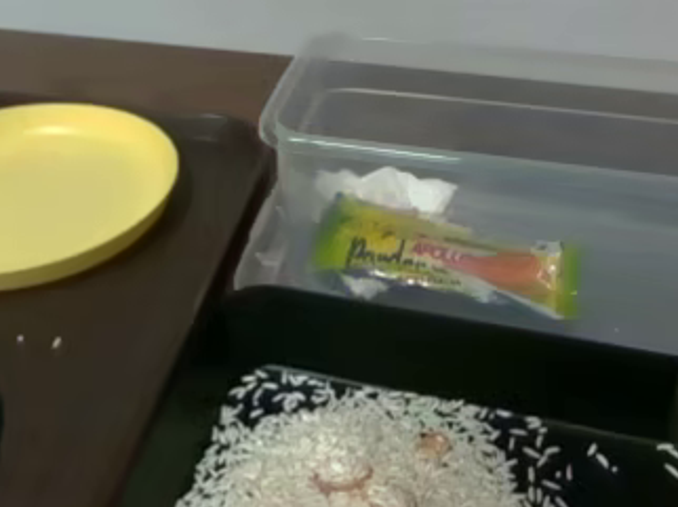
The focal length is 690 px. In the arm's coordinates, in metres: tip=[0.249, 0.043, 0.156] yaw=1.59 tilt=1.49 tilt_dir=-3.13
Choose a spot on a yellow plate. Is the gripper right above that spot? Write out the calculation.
Yellow plate: at (9, 190)
Going straight down, the gripper lands: below the image
Error right in the image ≈ -0.193 m
Error up in the image ≈ 0.291 m
Image right, in the arm's axes = (cos(yaw), sin(yaw)) = (cos(1.59), sin(1.59)) = (-0.019, 1.000)
Image up, in the arm's axes = (-sin(yaw), cos(yaw)) = (-1.000, -0.019)
Move = error right × image right + error up × image up = -0.193 × (-0.019, 1.000) + 0.291 × (-1.000, -0.019) = (-0.287, -0.199) m
New position = tip + move = (0.249, 0.043) + (-0.287, -0.199) = (-0.038, -0.156) m
Length of the move = √((-0.287)² + (-0.199)²) = 0.349 m
Lined up (within 0.02 m)? 0.349 ≥ 0.02, so no
